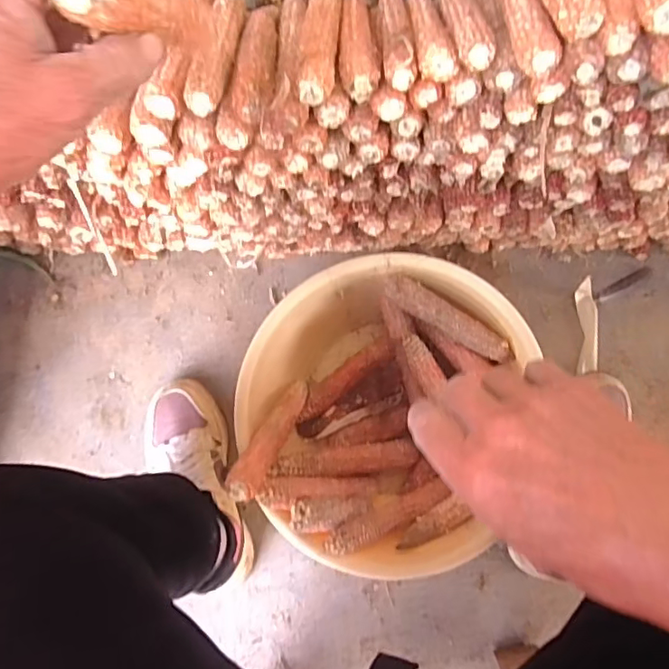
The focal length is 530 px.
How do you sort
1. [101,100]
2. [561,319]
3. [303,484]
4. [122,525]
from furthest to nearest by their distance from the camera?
[561,319]
[303,484]
[122,525]
[101,100]

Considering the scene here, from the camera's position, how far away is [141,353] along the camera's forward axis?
72.9cm

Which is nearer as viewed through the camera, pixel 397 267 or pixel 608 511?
pixel 608 511

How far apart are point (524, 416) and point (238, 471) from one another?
1.218 ft

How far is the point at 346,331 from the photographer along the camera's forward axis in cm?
70.1

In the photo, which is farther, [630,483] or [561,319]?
[561,319]

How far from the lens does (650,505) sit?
0.596ft

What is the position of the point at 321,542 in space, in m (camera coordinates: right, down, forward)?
(-0.011, 0.209, 0.553)

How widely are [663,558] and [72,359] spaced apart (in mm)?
726

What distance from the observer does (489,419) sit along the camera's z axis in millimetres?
231

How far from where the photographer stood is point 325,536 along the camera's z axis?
557 millimetres

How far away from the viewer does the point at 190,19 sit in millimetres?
287

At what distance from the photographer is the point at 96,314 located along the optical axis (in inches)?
29.16

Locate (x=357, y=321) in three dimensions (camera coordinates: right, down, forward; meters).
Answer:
(0.032, -0.018, 0.696)

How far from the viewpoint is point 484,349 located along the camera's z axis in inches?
23.27

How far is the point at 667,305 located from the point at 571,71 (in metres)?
0.420

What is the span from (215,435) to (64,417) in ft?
0.716

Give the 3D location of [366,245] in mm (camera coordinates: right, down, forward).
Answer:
(42, -115, 669)

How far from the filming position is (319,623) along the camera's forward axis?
674mm

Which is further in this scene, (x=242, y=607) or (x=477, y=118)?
(x=242, y=607)

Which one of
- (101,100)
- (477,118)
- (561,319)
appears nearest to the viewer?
(101,100)

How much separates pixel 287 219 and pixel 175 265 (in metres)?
0.223

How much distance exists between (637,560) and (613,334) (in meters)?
0.559
